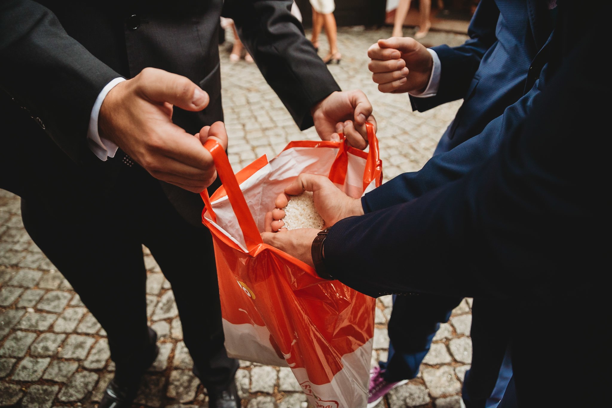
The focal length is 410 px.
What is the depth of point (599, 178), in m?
0.299
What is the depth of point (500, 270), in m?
0.341
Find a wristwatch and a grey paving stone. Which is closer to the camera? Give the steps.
Wristwatch: at (319, 255), depth ≈ 44.8 cm
Grey paving stone: at (78, 386), depth ≈ 85.5 cm
Comparison: 44.8 < 85.5
Answer: wristwatch
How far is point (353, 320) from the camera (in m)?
0.526
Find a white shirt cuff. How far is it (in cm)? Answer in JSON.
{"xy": [92, 130], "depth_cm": 44.5}
